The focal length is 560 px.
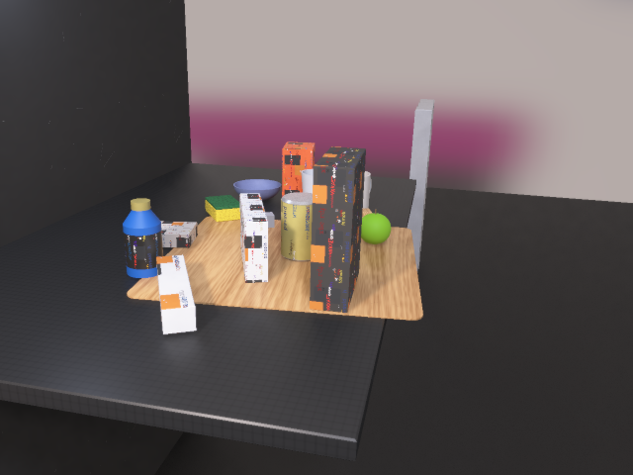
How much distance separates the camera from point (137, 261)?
901 millimetres

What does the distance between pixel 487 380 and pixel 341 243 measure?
69.75 inches

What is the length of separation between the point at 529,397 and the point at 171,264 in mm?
1807

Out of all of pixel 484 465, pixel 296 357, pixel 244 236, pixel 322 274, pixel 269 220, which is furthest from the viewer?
pixel 484 465

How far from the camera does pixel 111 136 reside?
1352mm

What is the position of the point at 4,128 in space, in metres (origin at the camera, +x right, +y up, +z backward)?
(-0.563, 0.197, -1.017)

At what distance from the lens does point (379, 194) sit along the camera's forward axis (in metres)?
1.483

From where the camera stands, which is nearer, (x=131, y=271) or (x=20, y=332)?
(x=20, y=332)

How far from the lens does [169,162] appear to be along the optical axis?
65.41 inches

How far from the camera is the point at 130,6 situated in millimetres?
1378

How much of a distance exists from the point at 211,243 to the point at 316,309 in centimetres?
33.7

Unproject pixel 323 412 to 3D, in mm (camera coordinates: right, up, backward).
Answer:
(8, -185, -596)

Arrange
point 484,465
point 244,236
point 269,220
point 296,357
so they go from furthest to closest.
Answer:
1. point 484,465
2. point 269,220
3. point 244,236
4. point 296,357

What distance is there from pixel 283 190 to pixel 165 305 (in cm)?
55.6

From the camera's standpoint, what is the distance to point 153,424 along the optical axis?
604 millimetres

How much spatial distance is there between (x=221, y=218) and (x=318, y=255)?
1.532 feet

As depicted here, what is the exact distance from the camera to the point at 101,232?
1.131 m

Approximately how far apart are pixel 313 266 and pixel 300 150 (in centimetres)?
47.5

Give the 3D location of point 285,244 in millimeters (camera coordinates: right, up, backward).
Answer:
(-55, -13, -996)

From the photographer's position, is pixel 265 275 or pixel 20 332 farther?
pixel 265 275

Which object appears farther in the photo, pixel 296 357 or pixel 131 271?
pixel 131 271

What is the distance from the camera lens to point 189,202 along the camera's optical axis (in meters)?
1.358

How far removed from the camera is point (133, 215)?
2.922ft
